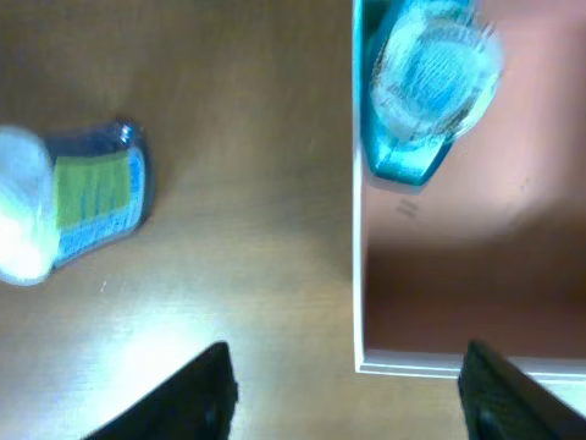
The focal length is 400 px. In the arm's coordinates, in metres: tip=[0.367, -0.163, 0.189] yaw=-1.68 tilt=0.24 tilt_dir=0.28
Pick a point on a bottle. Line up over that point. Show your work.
Bottle: at (55, 190)
Going straight down, the gripper lands at: (375, 204)
Offset right in the image ≈ -0.165 m
Offset up in the image ≈ 0.021 m
Image right, in the arm's axes = (cos(yaw), sin(yaw)) = (cos(-1.68), sin(-1.68)) = (-0.109, -0.994)
Image up, in the arm's axes = (-sin(yaw), cos(yaw)) = (0.994, -0.109)
Move = offset right × image right + offset up × image up = -0.165 × (-0.109, -0.994) + 0.021 × (0.994, -0.109) = (0.039, 0.162) m
Goal = tip + move = (0.367, -0.163) + (0.039, 0.162) = (0.406, -0.001) m
Length of the move = √(0.039² + 0.162²) = 0.167 m
Already lined up (within 0.02 m)? 0.167 ≥ 0.02, so no
